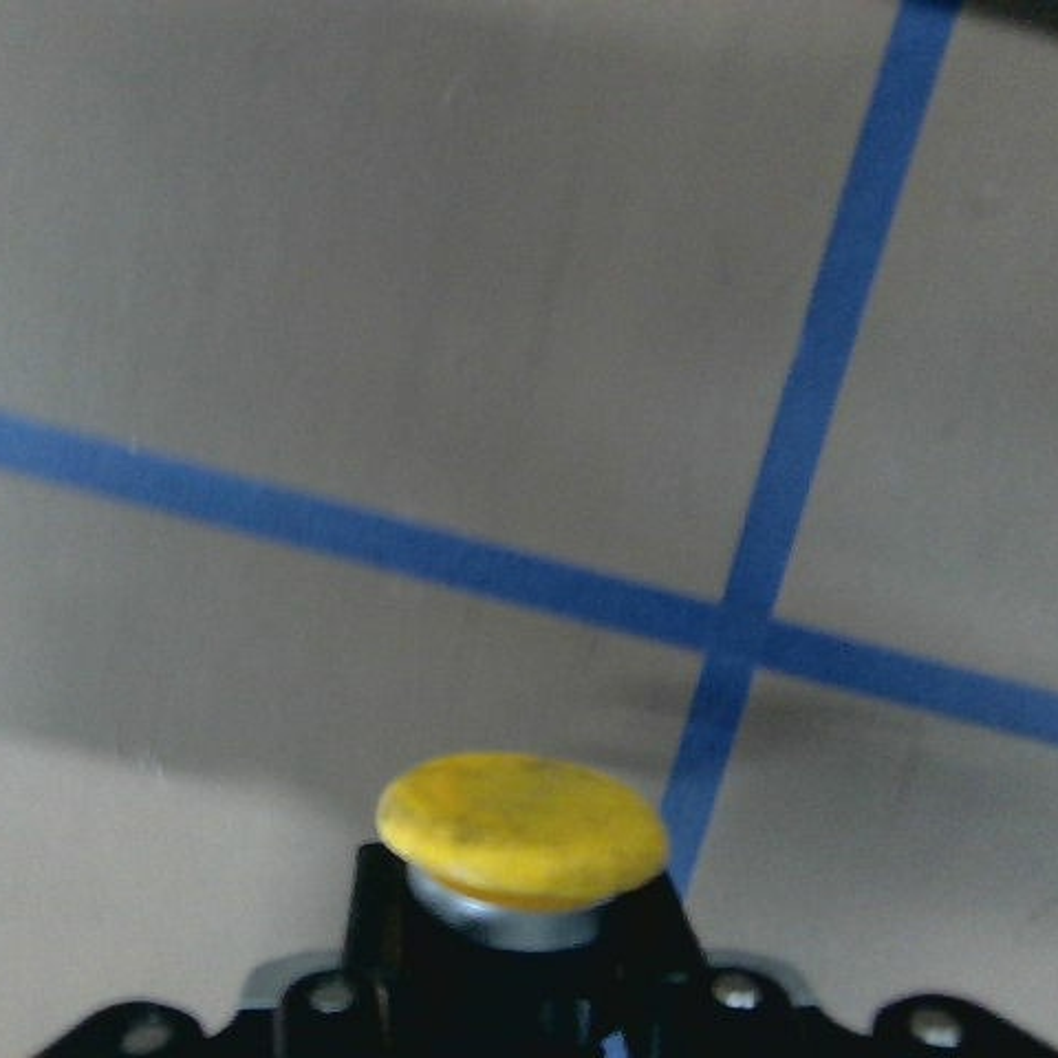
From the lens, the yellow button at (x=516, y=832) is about 13.8 centimeters away.
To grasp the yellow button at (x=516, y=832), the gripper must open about 4.0 centimeters.
